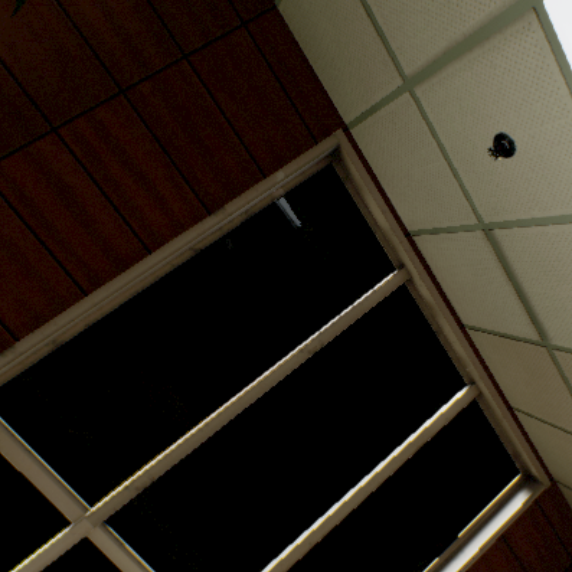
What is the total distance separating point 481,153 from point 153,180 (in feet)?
7.18

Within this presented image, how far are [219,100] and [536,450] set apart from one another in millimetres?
4333

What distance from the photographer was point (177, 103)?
337 centimetres

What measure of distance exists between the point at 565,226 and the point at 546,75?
2.62 feet

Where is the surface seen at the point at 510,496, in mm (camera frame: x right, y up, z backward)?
(2324, -2162, -4464)

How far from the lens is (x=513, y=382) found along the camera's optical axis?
152 inches

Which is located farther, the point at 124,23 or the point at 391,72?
the point at 124,23

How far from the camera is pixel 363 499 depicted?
4.04 metres

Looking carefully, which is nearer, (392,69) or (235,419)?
(392,69)

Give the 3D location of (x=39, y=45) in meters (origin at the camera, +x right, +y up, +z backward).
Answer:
(-1.54, 1.53, -3.16)

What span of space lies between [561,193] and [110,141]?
2.82m

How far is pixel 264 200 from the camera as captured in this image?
3.72 meters

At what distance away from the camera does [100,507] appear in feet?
11.6

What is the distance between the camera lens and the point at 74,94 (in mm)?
3216

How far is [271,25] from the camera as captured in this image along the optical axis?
137 inches

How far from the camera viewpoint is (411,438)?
4.15 meters

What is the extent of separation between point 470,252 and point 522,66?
1481 millimetres

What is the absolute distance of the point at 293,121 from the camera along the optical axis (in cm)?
357

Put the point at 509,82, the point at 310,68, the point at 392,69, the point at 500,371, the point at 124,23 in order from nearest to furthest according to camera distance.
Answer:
1. the point at 509,82
2. the point at 392,69
3. the point at 124,23
4. the point at 310,68
5. the point at 500,371

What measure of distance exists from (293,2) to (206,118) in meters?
0.99

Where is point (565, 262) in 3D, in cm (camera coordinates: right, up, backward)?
(158, 13, -244)

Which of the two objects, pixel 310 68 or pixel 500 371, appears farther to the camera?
pixel 500 371

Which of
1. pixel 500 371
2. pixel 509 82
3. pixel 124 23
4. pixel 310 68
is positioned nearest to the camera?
pixel 509 82
